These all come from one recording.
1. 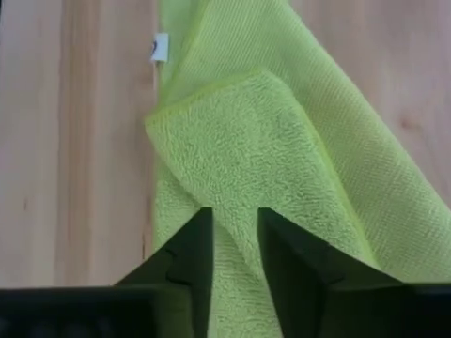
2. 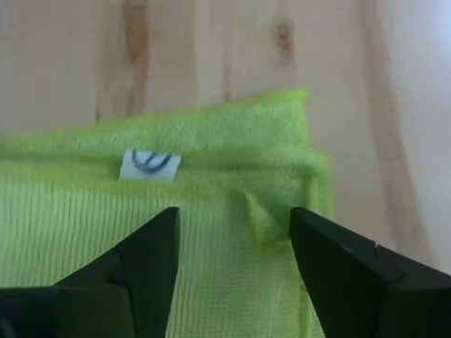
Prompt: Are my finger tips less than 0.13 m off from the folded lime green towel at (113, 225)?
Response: yes

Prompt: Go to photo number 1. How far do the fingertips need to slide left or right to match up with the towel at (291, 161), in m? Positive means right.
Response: 0.033

